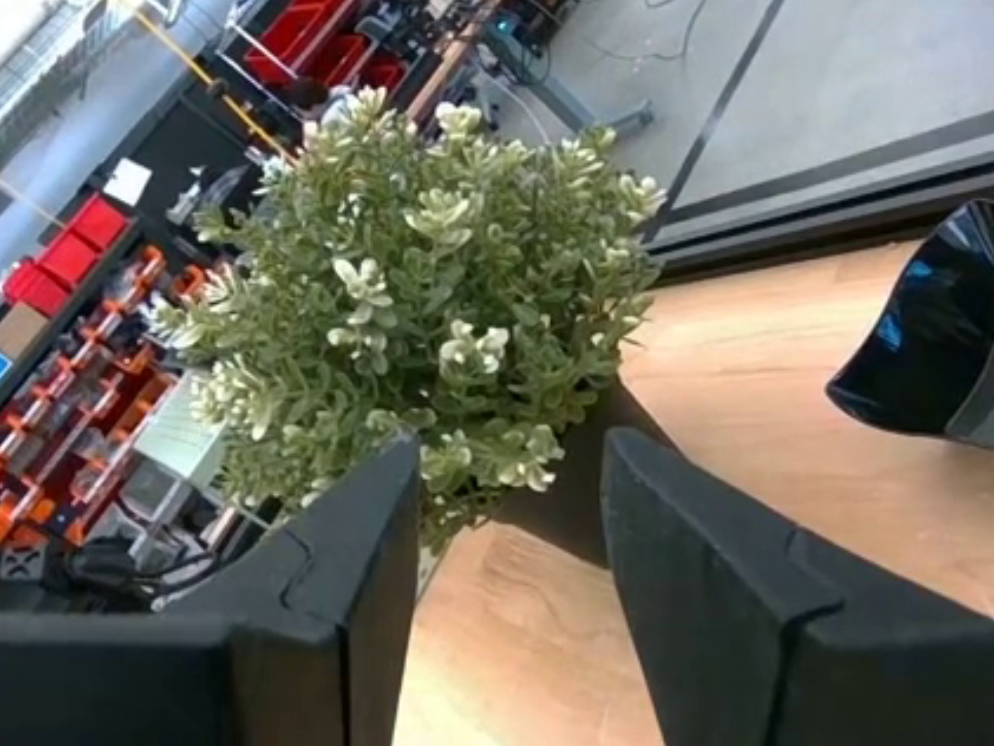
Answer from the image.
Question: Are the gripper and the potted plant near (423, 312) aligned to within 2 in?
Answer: Yes.

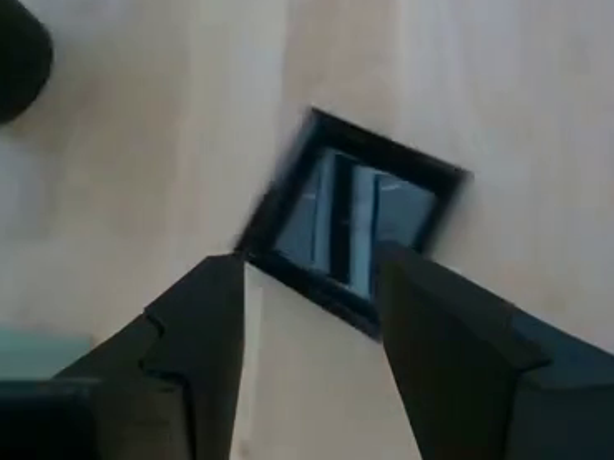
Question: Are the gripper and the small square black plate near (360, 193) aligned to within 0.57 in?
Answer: No.

